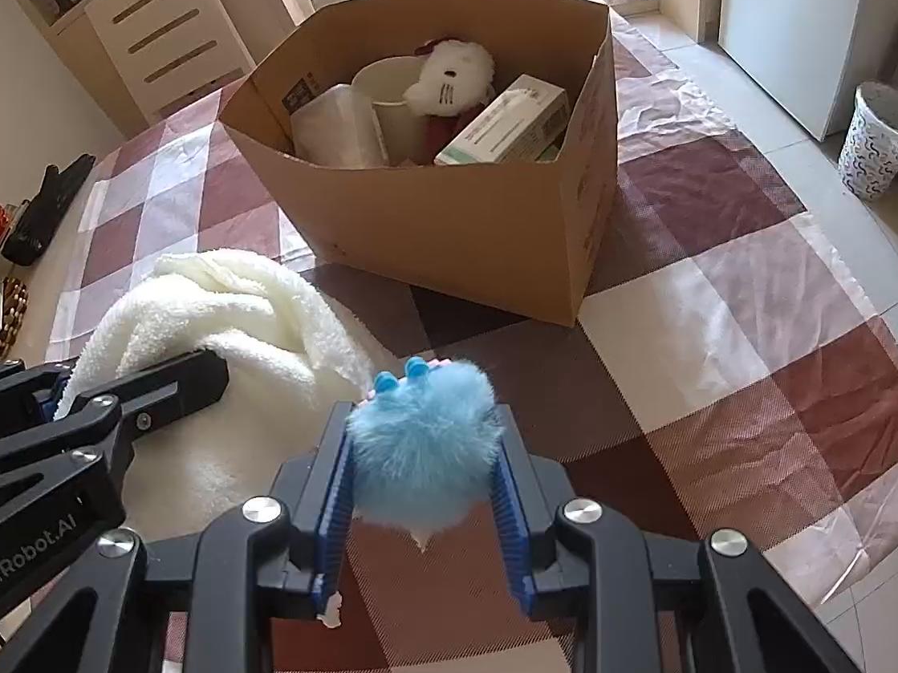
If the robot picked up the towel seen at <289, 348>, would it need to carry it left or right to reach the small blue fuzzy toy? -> right
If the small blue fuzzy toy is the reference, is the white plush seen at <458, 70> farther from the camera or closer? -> farther
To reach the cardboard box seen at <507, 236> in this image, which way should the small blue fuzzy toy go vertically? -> up
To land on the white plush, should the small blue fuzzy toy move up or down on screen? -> up
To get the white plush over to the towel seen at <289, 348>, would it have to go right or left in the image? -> left
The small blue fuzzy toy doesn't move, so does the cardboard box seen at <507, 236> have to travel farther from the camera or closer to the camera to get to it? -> closer
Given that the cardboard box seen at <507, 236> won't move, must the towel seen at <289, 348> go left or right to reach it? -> right
